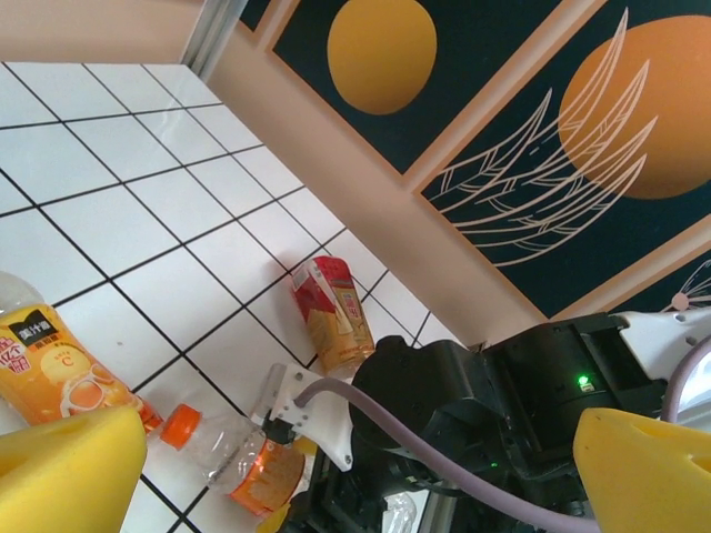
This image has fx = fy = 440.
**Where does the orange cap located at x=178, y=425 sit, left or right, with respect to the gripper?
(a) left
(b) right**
a

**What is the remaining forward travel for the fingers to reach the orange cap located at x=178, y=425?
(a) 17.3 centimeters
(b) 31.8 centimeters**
a

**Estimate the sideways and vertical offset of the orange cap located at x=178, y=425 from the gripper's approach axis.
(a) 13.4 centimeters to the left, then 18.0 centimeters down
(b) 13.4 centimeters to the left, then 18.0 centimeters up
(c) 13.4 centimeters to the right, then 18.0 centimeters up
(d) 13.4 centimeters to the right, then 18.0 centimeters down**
a

